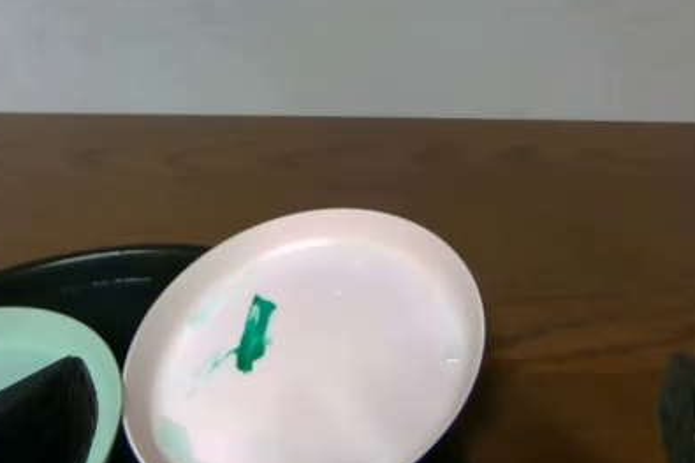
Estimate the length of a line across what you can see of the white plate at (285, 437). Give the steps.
Actual span ≈ 17.4 cm
Edge pixels: (127, 361), (479, 361)
Span in pixels = 479 - 127 = 352 px
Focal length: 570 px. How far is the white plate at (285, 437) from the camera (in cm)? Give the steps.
Distance from the camera = focal length · actual span / span in pixels = 570 · 17.4 / 352 = 28.2 cm
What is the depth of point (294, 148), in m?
0.542
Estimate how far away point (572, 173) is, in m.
0.487
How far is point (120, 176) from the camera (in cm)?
50.3
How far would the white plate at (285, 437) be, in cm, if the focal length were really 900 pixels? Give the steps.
Distance from the camera = focal length · actual span / span in pixels = 900 · 17.4 / 352 = 44.5 cm
